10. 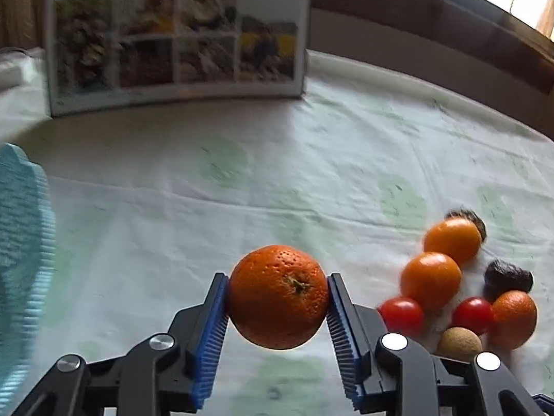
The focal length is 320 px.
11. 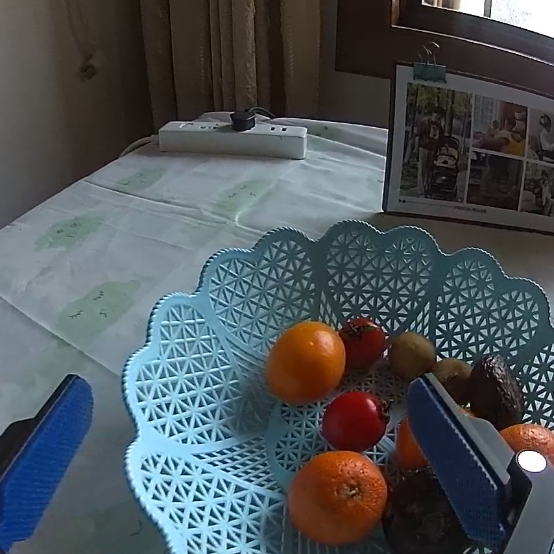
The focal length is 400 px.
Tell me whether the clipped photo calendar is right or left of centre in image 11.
Right

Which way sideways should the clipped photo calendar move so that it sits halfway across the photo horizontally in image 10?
Right

